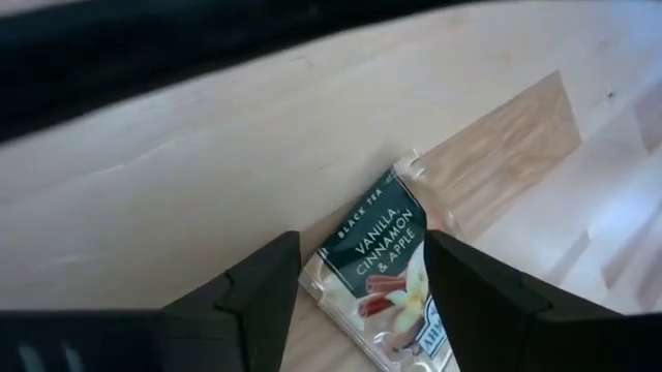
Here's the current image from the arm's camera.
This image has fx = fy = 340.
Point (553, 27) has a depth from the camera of 7 inches.
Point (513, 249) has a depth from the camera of 6 inches.
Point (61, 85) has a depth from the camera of 3 inches.
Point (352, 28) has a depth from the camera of 4 inches.
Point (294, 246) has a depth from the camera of 4 inches.
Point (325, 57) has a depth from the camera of 4 inches.
